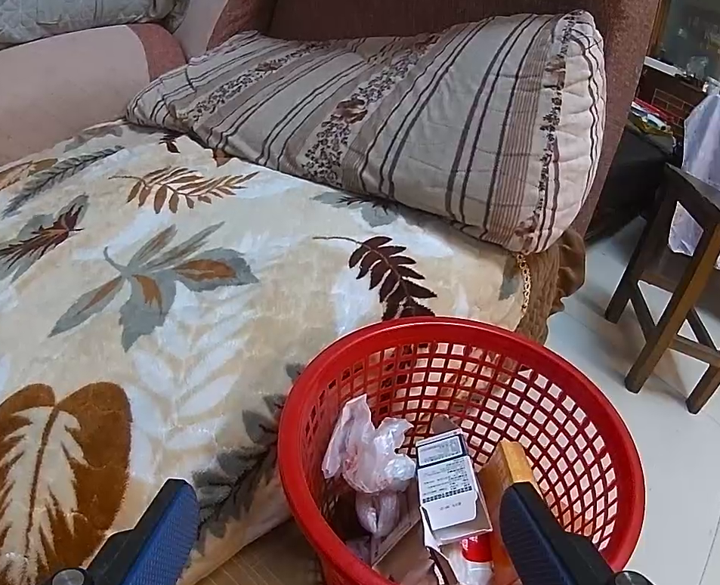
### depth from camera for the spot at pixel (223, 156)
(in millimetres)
The z-distance from the camera to the spot at pixel (223, 156) is 595 millimetres.

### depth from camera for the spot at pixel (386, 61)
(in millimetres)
The z-distance from the camera to the spot at pixel (386, 61) is 626 millimetres.

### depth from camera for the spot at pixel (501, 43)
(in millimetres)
The z-distance from the camera to the spot at pixel (501, 43) is 478 millimetres.

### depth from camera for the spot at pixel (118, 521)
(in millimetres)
The z-distance from the camera to the spot at pixel (118, 521) is 197 millimetres.

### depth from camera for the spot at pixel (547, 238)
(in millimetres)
The z-distance from the camera to the spot at pixel (547, 238) is 431 millimetres.

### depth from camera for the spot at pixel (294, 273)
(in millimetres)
The z-distance from the camera to the spot at pixel (294, 273) is 358 millimetres.

